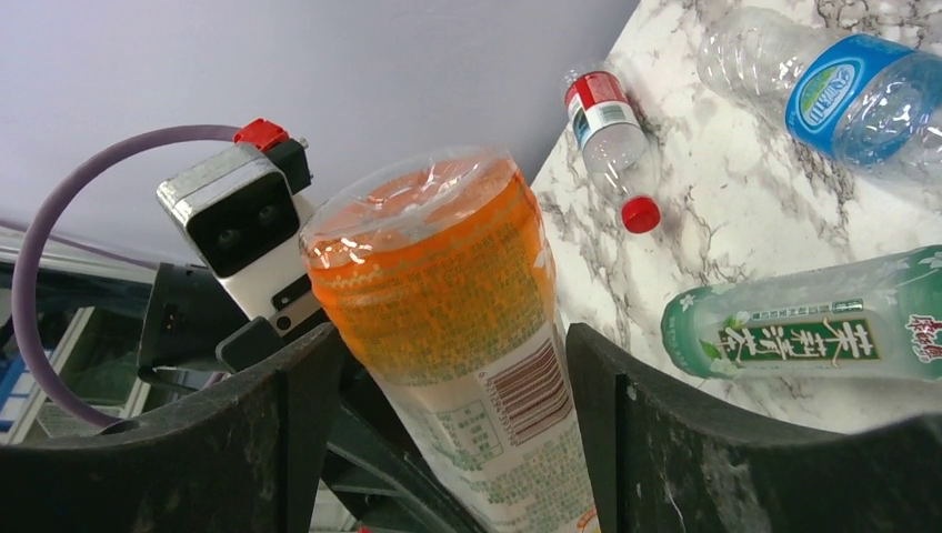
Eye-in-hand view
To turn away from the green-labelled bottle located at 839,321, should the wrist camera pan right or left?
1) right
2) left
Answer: 2) left
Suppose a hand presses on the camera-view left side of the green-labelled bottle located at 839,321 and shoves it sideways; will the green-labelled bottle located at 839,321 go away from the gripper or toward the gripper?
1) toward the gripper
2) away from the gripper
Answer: 2) away from the gripper
